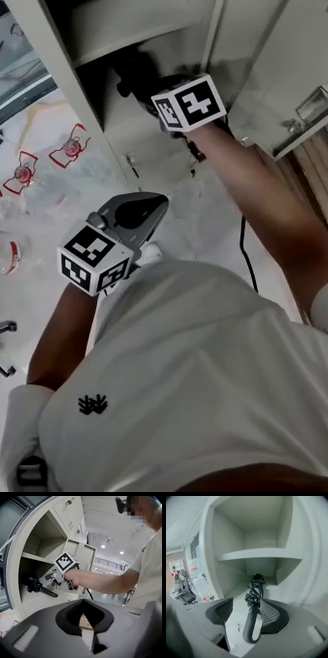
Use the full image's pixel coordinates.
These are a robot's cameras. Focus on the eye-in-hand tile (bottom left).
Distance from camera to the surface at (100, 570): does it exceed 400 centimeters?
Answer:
Yep
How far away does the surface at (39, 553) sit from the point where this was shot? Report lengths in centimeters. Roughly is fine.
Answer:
39
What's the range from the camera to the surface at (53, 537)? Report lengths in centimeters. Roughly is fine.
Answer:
34
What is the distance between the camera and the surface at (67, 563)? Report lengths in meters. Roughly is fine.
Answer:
0.17
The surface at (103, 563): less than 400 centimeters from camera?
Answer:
Nope
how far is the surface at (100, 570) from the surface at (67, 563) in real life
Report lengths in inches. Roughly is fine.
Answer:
259
